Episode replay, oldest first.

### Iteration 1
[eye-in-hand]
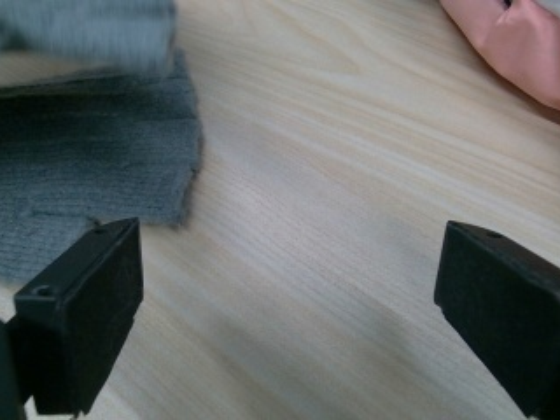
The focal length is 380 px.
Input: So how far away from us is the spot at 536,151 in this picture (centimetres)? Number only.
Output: 15.5
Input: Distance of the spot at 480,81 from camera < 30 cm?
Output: Yes.
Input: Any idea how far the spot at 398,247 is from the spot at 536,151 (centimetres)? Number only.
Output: 7.1
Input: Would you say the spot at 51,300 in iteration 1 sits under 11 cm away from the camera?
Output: Yes.

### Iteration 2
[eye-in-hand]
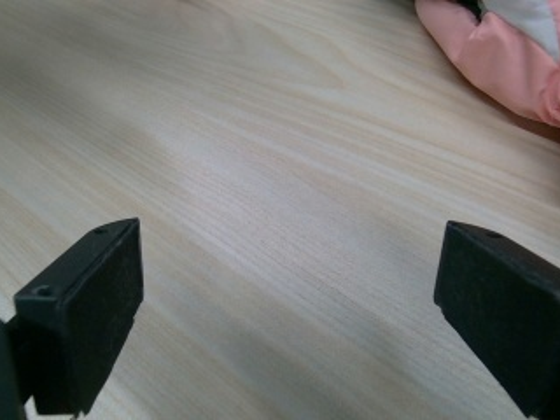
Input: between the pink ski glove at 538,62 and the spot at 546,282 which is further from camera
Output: pink ski glove at 538,62
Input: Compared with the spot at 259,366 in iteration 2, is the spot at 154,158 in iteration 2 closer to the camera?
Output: No.
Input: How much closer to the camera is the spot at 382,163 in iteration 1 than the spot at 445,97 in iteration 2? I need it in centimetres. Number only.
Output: 2.6

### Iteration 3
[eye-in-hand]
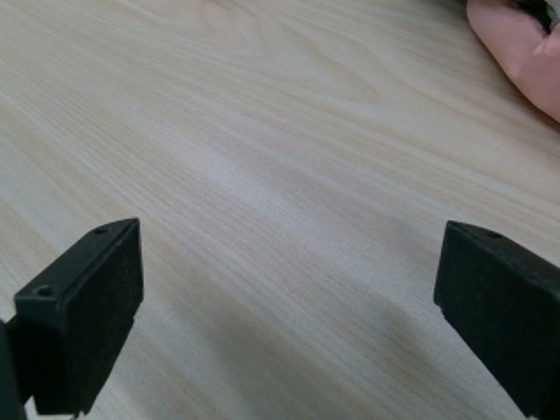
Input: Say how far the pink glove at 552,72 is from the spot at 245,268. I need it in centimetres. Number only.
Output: 12.7
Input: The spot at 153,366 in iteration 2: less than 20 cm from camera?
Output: Yes.
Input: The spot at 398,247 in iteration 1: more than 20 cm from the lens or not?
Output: No.
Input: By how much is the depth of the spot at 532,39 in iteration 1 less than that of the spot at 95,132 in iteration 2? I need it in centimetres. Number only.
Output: 2.7
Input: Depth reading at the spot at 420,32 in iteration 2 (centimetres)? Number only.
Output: 20.3
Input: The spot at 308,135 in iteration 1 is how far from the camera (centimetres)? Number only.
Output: 16.0
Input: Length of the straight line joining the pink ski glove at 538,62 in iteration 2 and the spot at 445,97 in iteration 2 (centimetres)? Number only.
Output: 3.8
